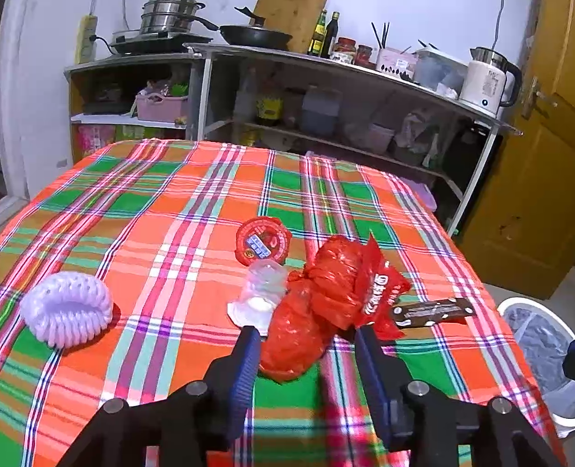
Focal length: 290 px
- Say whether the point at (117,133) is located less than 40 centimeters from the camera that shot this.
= No
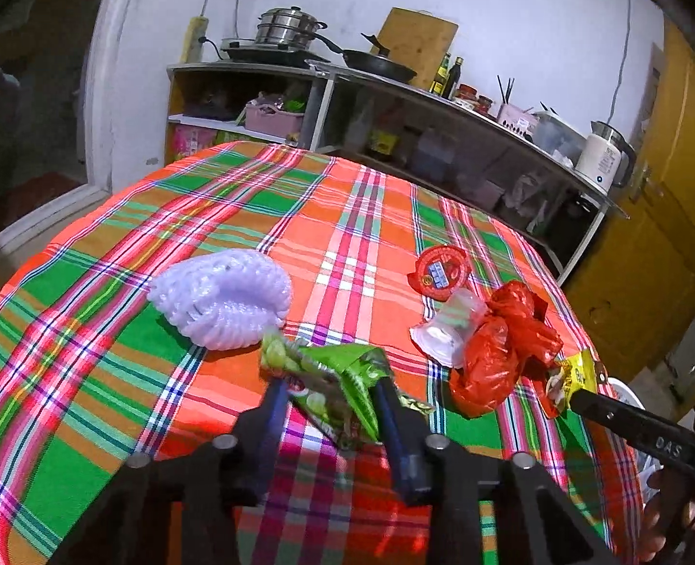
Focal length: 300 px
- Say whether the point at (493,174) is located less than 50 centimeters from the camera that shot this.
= No
